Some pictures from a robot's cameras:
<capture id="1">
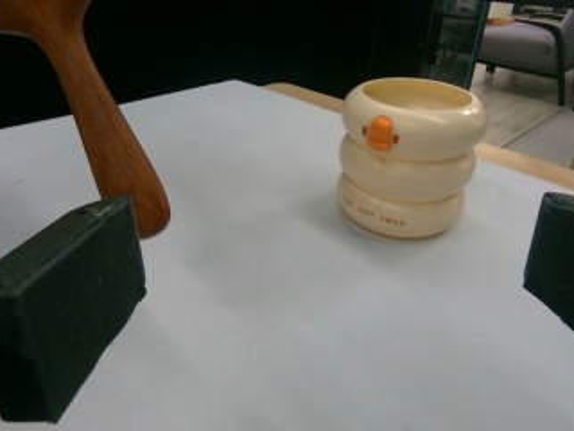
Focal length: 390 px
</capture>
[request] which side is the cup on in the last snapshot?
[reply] right
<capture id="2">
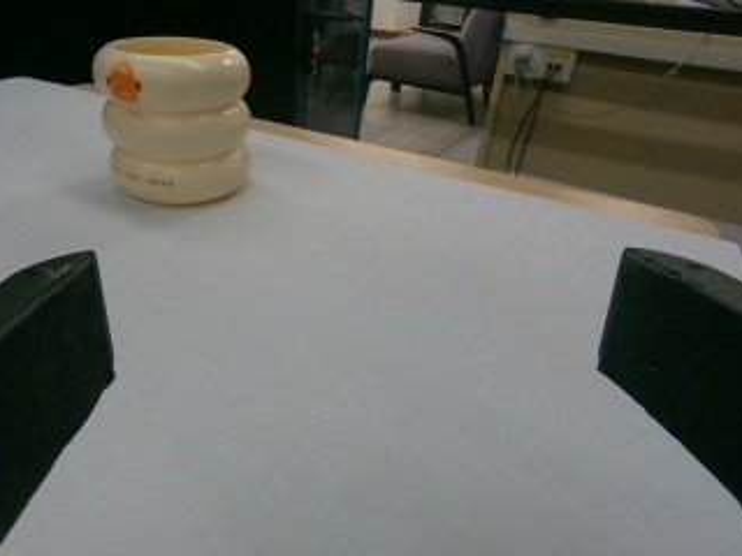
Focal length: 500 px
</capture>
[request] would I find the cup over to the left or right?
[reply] left
